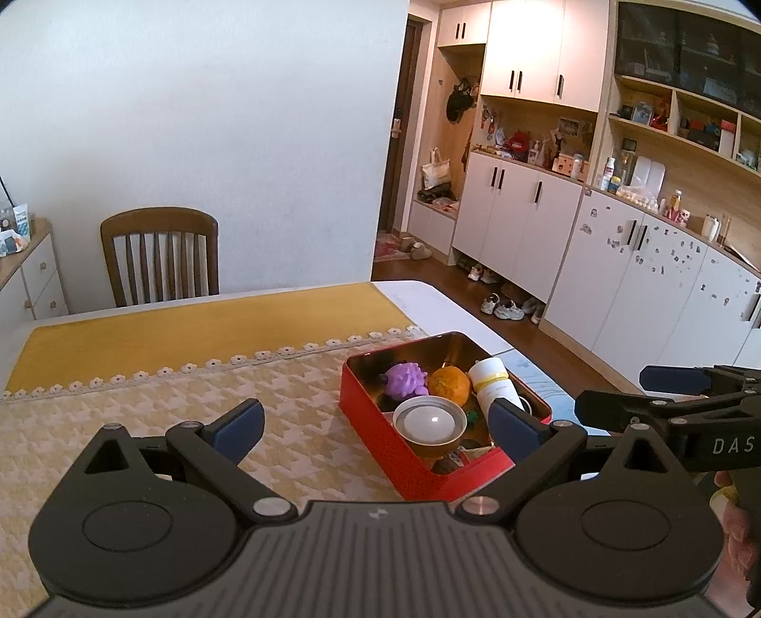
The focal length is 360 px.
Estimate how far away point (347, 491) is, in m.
0.315
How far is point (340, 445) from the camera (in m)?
0.364
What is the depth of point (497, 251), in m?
2.386
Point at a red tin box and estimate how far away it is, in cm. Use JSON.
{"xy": [413, 481], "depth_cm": 29.4}
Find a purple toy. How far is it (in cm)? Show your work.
Position in the image: (405, 381)
Edges: (385, 386), (426, 375)
Size in pixels = √((426 - 385)² + (386 - 375)²) = 42 px
Real size ≈ 4.9 cm
Distance = focal length · real size / size in pixels = 360 · 4.9 / 42 = 42.0 cm
